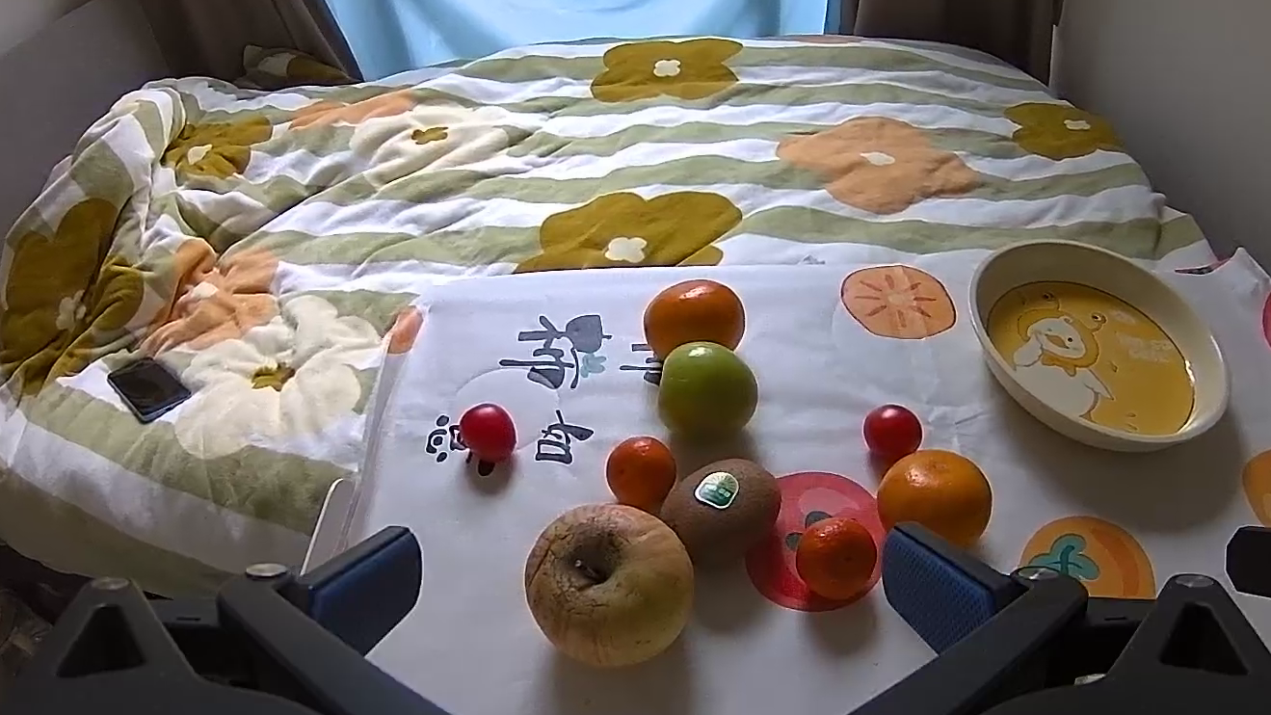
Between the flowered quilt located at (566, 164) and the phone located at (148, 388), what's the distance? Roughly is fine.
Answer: 0.69 m
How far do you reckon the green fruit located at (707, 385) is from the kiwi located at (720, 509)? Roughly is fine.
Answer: It's about 0.08 m.
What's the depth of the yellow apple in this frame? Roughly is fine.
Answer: Approximately 0.29 m.
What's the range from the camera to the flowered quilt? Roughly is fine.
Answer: I'd estimate 1.06 m.
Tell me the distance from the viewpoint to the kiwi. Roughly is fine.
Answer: The kiwi sits about 0.34 m away.
